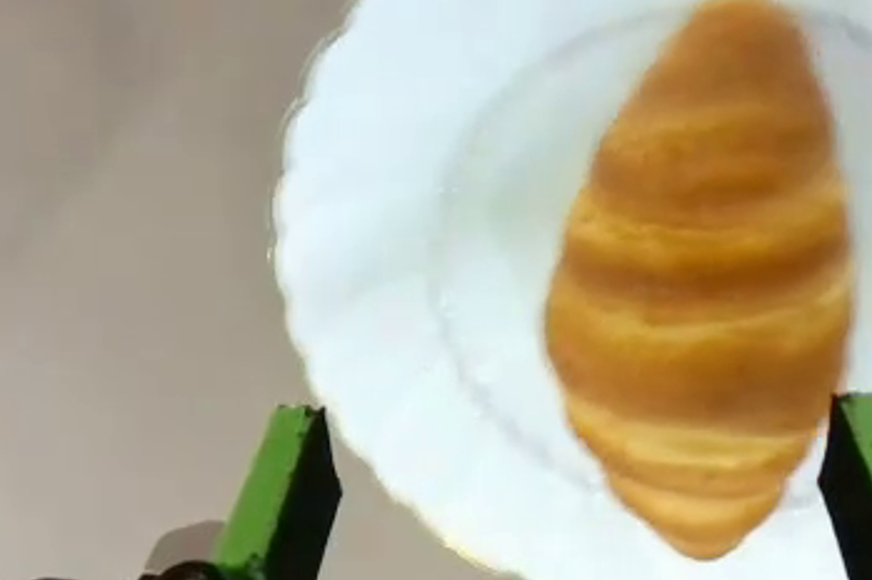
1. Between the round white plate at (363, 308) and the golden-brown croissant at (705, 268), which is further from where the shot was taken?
The round white plate.
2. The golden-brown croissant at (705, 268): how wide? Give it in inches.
About 2.5 inches.
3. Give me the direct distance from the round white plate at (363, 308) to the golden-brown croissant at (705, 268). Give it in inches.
About 3.8 inches.
